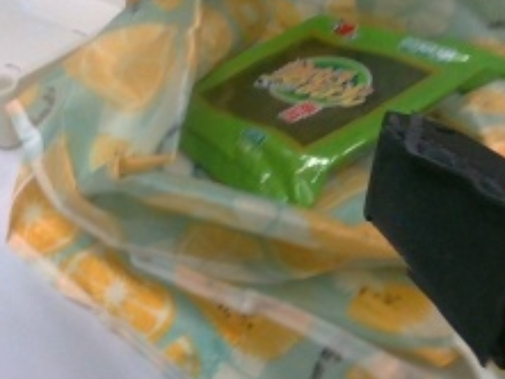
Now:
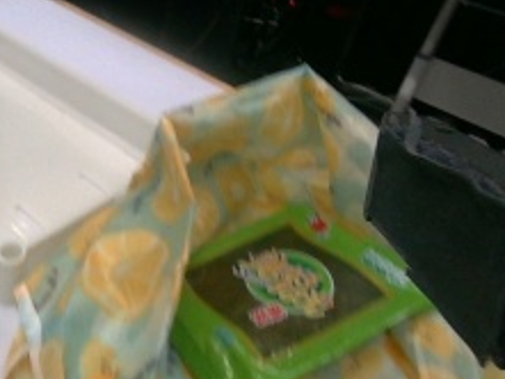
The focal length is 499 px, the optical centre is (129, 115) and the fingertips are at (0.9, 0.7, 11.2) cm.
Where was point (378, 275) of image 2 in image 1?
[419, 58]
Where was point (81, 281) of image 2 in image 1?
[79, 77]
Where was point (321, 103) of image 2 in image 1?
out of view
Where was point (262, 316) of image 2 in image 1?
[293, 114]
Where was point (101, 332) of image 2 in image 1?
[110, 125]
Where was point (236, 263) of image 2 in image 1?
[257, 77]
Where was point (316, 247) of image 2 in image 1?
[345, 48]
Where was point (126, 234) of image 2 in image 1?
[126, 29]
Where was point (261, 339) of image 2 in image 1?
[296, 130]
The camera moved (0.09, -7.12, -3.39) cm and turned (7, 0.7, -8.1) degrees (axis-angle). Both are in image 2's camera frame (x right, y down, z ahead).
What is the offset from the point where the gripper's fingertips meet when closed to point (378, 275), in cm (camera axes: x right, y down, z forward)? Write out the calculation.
In image 1: (419, 58)
Lens distortion: small
Without the rotation = (419, 58) rotated by (-7, -0.7, 8.1) degrees = (411, 160)
Parallax in y = 160 - 275 = -115 px
Pixels from centre = 160 - 115 = 45 px
Depth = (focal length × move down - pixels from centre × move ahead) / parallax = (499 × (-7.12) - 45 × (-3.39)) / (-115) = (-3552.88 - (-152.55)) / (-115) = -3400.33 / (-115) = 29.6 cm
Right of the camera ≈ 14.9 cm
Down from the camera ≈ 9.6 cm
Offset = (right, down, depth) - fingertips = (14.9, 9.6, 29.6) - (0.9, 0.7, 11.2) = (14.0, 8.9, 18.4) cm
Would the fingertips close on that exact spot? no
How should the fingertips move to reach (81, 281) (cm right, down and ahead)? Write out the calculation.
In image 1: (79, 77)
Lens distortion: small
Without the rotation = (79, 77) rotated by (-7, -0.7, 8.1) degrees = (75, 131)
Parallax in y = 131 - 281 = -150 px
Pixels from centre = 131 - 115 = 16 px
Depth = (focal length × move down - pixels from centre × move ahead) / parallax = (499 × (-7.12) - 16 × (-3.39)) / (-150) = (-3552.88 - (-54.24)) / (-150) = -3498.64 / (-150) = 23.3 cm
Right of the camera = (x - centre x) × depth / focal length = (81 - 129) × 23.3 / 499 = -2.2 cm
Down from the camera = (y - centre y) × depth / focal length = (281 - 115) × 23.3 / 499 = 7.8 cm
Offset = (right, down, depth) - fingertips = (-2.2, 7.8, 23.3) - (0.9, 0.7, 11.2) = (-3.1, 7.1, 12.1) cm
Would the fingertips close on that exact spot? no
